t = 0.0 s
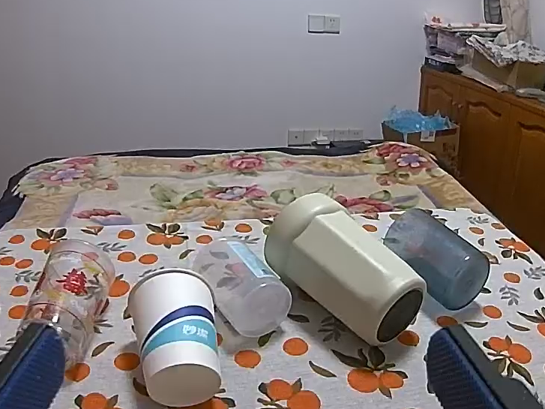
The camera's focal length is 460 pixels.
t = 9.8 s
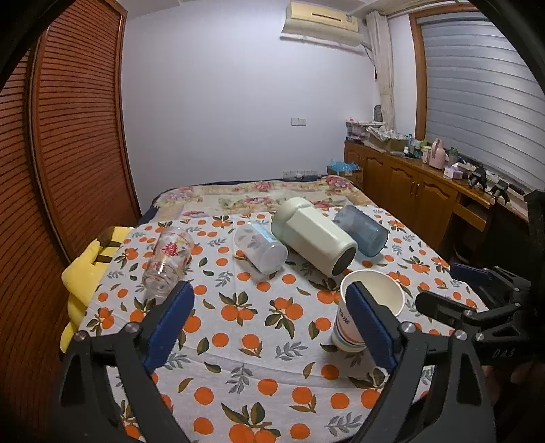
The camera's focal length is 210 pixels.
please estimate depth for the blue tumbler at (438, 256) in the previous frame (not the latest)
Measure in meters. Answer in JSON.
{"estimate_m": 0.406}
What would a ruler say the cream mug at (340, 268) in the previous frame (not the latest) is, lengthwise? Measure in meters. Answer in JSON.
{"estimate_m": 0.151}
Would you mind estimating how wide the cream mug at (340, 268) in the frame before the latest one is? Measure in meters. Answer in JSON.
{"estimate_m": 0.074}
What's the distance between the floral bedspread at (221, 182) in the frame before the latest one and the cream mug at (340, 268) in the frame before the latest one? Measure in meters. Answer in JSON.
{"estimate_m": 1.040}
